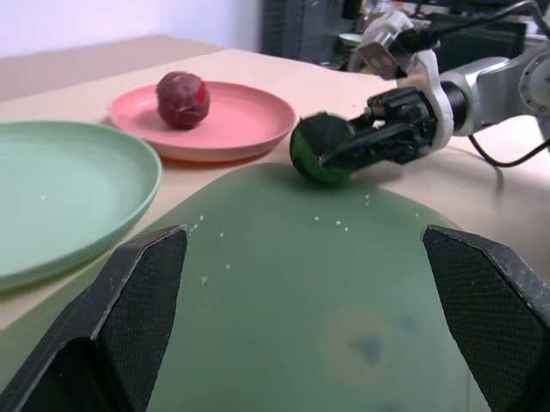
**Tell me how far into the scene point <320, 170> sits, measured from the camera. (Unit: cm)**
26.3

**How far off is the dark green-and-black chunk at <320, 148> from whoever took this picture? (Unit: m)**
0.257

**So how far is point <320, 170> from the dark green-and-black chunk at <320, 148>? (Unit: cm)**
1.7

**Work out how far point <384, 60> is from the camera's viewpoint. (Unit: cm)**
27.8

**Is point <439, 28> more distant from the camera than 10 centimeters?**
Yes

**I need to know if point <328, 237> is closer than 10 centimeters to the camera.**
No

